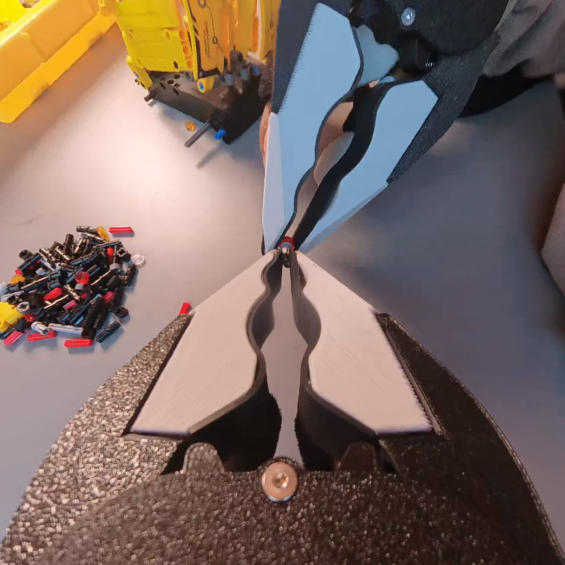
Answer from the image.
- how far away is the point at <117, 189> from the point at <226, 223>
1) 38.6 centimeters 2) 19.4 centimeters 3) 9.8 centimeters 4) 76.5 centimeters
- 3
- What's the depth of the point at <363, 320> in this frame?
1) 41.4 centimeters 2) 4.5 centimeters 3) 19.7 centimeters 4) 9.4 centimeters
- 4
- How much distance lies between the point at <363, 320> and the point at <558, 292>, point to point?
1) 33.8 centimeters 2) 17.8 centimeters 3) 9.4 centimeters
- 2
